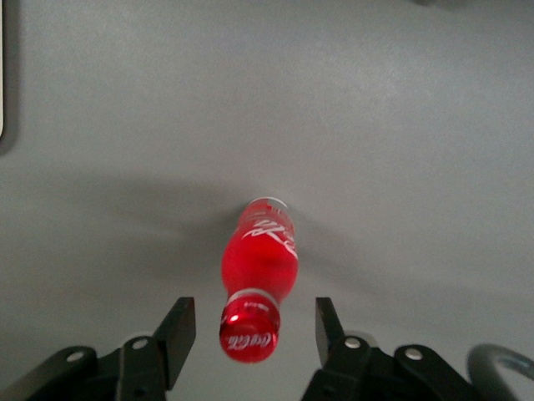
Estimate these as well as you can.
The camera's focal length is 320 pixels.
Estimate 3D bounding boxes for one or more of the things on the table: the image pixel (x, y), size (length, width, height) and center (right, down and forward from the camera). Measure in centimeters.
- red Coca-Cola bottle: [259, 261], [4.2, 4.2, 18.4], [-0.3, 3.1, 22.9] cm

